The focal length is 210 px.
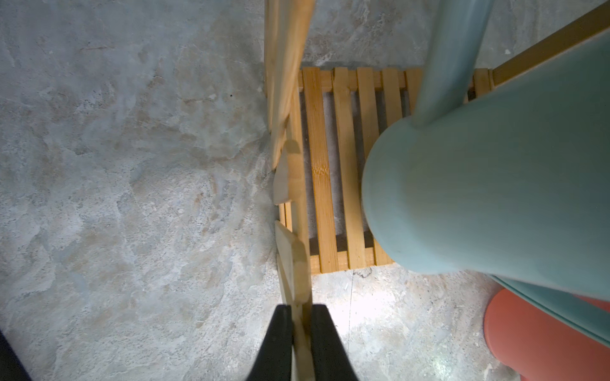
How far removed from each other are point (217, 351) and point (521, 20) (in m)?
0.561

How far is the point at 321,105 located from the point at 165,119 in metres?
0.165

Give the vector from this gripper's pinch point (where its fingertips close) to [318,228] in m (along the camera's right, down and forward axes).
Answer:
(0.018, -0.016, 0.129)

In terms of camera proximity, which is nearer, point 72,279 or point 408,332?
point 72,279

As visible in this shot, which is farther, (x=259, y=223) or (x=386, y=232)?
(x=259, y=223)

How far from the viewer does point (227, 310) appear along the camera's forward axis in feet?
0.748

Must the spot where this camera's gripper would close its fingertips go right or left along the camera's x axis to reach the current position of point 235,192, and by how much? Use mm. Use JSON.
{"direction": "left", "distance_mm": 72}

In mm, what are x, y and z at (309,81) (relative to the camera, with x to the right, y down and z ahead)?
(9, -113, 231)

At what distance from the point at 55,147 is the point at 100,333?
0.177m

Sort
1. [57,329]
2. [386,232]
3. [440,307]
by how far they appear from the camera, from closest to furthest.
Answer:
1. [386,232]
2. [57,329]
3. [440,307]

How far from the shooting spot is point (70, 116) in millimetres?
212

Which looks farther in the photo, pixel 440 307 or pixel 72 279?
pixel 440 307

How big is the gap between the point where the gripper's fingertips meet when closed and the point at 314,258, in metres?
0.130

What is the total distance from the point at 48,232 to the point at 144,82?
0.545 ft

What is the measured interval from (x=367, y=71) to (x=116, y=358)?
1.260 feet

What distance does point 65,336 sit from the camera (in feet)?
0.670

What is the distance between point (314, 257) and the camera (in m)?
0.224

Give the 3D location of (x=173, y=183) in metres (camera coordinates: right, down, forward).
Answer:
(-0.134, -0.009, 0.224)

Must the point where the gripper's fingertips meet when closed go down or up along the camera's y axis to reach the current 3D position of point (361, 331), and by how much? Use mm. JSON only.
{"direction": "down", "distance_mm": 101}

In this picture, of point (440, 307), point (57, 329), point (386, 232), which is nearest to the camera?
point (386, 232)

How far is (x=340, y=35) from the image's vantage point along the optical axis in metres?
0.256

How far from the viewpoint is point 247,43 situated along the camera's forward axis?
24.1cm

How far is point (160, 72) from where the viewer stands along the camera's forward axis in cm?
22.6

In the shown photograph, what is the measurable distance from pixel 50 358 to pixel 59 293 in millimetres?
57

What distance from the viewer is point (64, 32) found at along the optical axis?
0.703 feet

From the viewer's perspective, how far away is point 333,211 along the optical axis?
0.245m

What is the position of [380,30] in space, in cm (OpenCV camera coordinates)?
(9.8, -18.9, 26.4)
